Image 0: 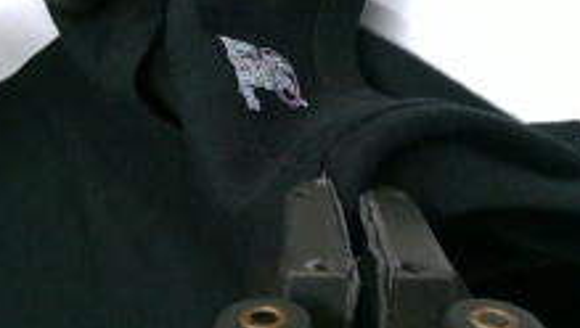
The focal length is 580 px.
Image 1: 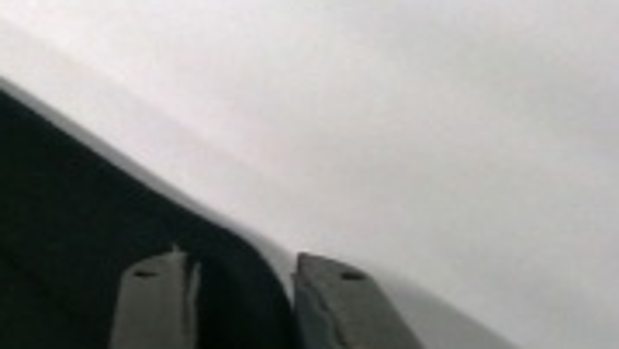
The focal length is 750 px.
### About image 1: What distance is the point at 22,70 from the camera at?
The point at 22,70 is at a depth of 0.141 metres.

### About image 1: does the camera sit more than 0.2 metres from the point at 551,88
nope

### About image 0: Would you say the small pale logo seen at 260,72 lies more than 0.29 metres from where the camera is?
nope

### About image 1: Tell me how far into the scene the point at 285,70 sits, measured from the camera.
Looking through the camera, the point at 285,70 is about 0.134 metres away.

